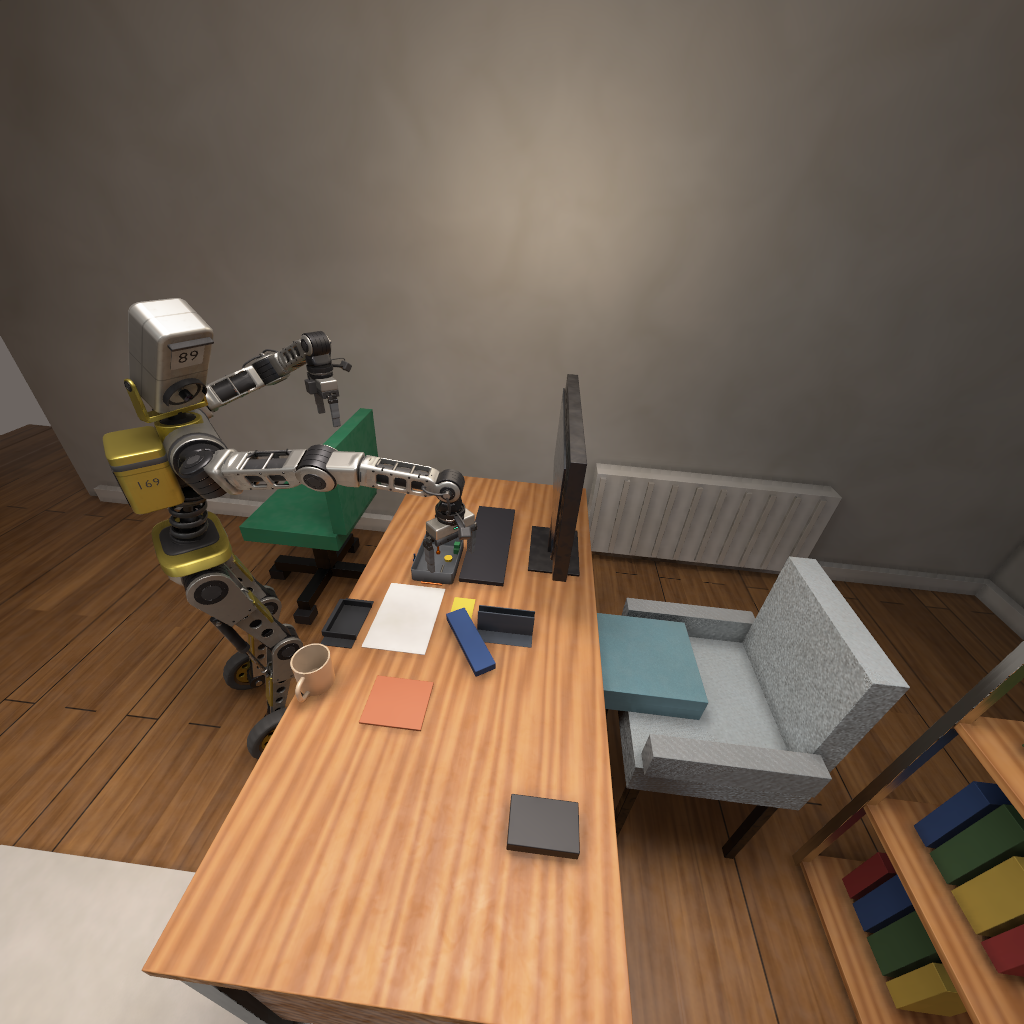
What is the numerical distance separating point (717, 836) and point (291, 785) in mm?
1455

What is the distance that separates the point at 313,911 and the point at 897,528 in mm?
3196

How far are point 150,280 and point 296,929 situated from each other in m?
2.734

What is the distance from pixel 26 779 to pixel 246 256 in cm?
226.0

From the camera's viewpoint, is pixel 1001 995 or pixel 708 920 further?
pixel 708 920

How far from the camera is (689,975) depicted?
126.3cm

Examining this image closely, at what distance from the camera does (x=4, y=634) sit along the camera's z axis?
80.83 inches

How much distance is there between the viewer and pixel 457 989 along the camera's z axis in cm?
70.5

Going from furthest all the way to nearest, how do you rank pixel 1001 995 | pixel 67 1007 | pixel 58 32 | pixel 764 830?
1. pixel 58 32
2. pixel 764 830
3. pixel 67 1007
4. pixel 1001 995

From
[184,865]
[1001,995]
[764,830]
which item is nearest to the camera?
[1001,995]

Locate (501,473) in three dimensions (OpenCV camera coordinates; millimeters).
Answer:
(-62, -227, 2602)

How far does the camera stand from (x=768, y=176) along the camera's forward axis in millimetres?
1743

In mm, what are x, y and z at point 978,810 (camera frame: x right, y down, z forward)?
(1089, 697, 1032)

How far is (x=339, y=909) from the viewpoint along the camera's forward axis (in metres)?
0.776

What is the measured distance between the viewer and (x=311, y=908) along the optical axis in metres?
0.775

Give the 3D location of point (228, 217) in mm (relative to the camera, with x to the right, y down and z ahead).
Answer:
(-1281, -1330, 1997)

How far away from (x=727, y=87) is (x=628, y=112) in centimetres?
35.3

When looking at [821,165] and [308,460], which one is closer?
[308,460]

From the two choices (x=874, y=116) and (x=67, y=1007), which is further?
(x=874, y=116)

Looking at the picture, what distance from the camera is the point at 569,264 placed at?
6.479 ft

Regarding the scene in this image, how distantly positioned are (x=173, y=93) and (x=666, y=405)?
2.487 m

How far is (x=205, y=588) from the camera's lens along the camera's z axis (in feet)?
4.017

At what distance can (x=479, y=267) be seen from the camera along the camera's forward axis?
2015 mm
